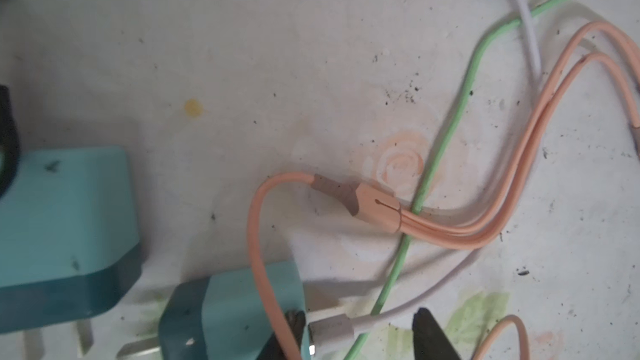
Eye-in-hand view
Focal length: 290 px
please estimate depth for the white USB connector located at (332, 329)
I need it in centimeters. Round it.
About 11cm from the camera.
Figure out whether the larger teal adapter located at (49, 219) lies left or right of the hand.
Should be left.
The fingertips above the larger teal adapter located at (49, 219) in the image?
Nope.
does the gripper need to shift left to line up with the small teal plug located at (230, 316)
Yep.
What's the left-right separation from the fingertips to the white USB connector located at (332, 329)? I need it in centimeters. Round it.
For the white USB connector located at (332, 329): 1cm to the left.
